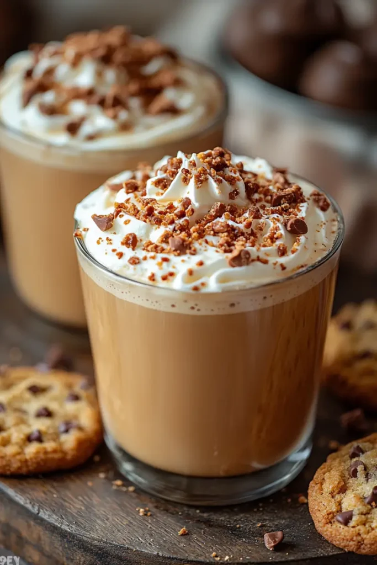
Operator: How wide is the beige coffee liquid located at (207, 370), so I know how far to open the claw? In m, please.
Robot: 0.071 meters
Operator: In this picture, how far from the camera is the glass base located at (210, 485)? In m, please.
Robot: 0.398 meters
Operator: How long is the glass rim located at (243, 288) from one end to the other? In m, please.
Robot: 0.078 meters
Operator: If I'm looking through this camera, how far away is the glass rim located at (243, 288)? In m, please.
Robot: 0.352 meters
